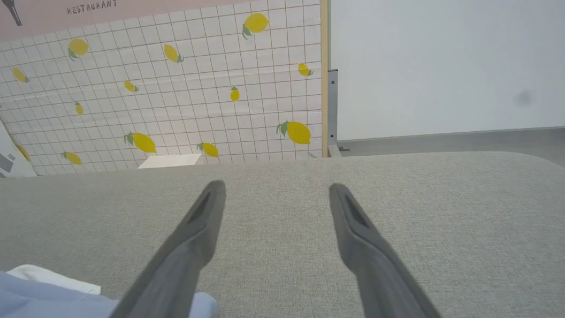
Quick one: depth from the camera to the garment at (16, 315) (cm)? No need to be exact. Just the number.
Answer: 20
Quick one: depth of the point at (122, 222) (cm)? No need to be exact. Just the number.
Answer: 31
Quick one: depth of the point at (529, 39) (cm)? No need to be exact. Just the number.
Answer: 86
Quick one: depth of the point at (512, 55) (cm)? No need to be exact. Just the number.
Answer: 88
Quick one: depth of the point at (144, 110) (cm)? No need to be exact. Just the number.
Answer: 86
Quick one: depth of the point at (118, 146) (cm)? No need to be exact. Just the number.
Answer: 93
